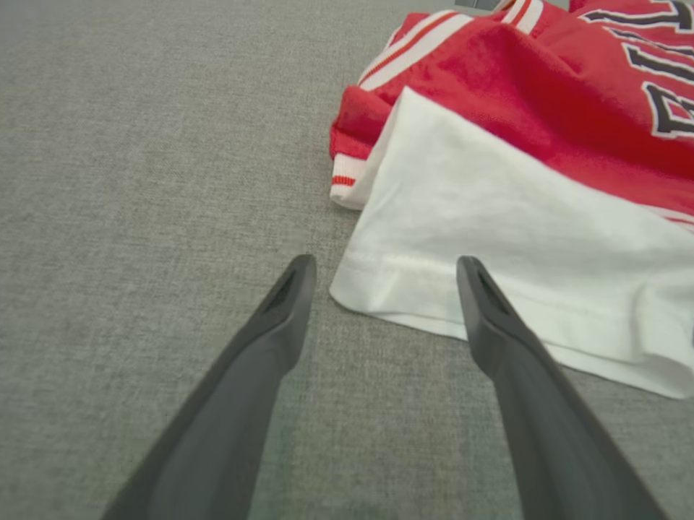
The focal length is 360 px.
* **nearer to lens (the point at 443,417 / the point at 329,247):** point at 443,417
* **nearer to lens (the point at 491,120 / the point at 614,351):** point at 614,351
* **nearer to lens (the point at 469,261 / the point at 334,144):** point at 469,261
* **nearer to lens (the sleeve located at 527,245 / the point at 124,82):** sleeve located at 527,245
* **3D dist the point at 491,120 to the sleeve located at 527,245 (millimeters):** 54
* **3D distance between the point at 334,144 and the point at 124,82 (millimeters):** 120
